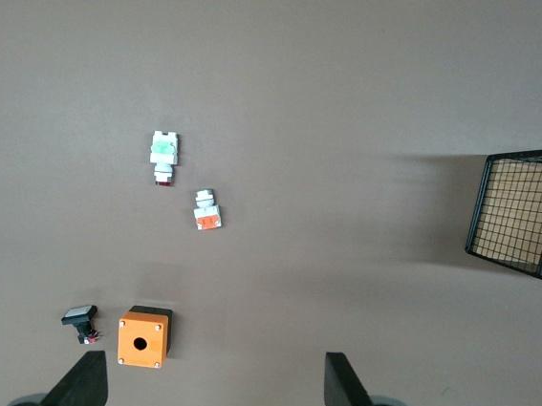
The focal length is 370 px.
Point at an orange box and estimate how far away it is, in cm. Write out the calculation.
Pixel: (142, 336)
Endpoints: (118, 334), (169, 339)
Size in pixels = √((169 − 118)² + (339 − 334)²) = 51 px
Physical size ≈ 8.0 cm
Depth = focal length × physical size ÷ size in pixels = 370 × 8.0 ÷ 51 = 58.0 cm
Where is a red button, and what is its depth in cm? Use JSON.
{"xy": [164, 156], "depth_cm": 57.2}
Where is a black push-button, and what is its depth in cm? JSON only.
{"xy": [79, 320], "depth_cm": 61.7}
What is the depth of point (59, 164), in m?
0.61
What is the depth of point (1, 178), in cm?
61.7
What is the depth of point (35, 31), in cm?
57.7
